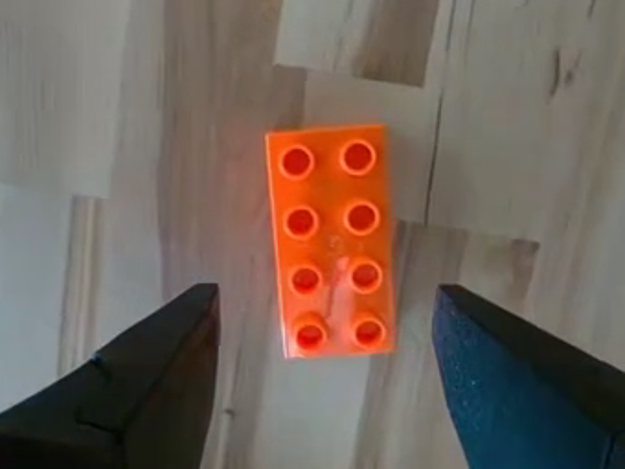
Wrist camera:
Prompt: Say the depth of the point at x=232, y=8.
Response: 17cm

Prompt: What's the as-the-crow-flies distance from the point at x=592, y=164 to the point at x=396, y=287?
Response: 7cm

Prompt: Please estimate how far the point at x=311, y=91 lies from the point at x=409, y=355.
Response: 9cm

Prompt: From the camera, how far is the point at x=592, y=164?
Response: 18cm

